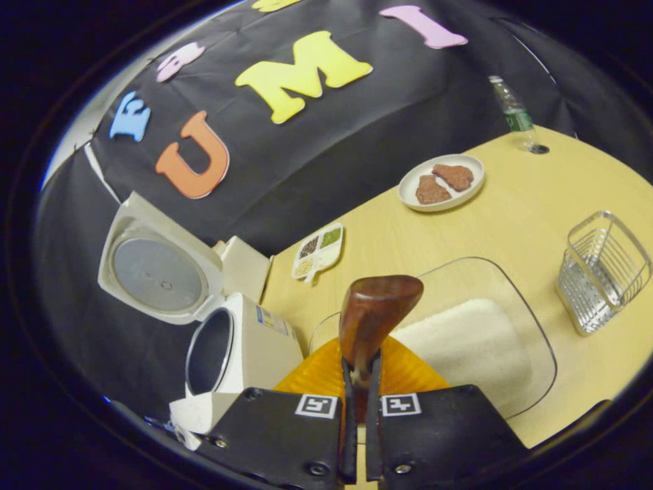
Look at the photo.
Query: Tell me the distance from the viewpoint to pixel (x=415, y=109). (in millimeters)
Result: 483 millimeters
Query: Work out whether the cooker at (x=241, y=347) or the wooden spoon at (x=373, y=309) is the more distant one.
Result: The cooker
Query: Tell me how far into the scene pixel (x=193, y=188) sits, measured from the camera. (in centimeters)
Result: 69.3 centimeters
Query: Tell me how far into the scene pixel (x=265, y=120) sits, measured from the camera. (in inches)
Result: 22.2 inches
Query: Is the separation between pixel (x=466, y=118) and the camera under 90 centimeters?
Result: Yes
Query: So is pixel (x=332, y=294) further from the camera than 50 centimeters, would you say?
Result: No
